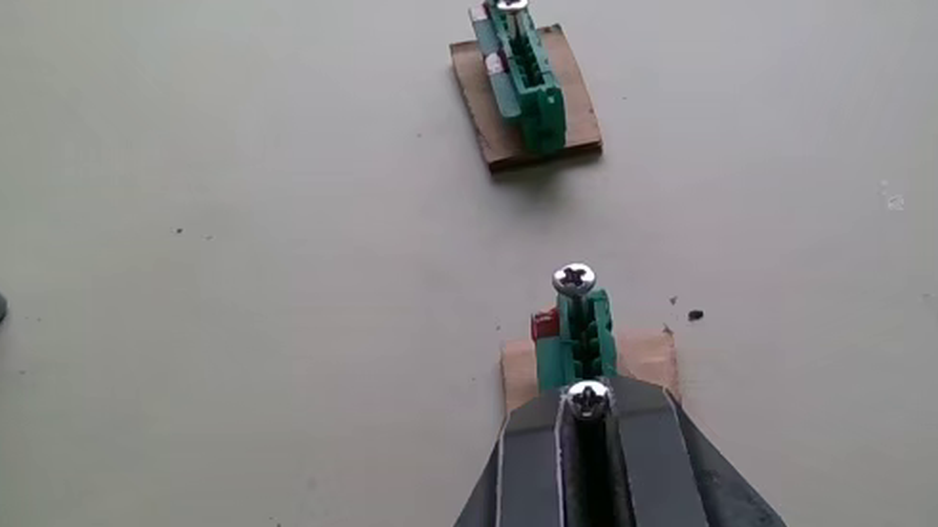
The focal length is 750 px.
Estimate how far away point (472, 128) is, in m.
0.161
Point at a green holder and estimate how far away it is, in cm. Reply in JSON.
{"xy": [577, 338], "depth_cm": 10.7}
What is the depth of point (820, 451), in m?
0.116
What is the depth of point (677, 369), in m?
0.125
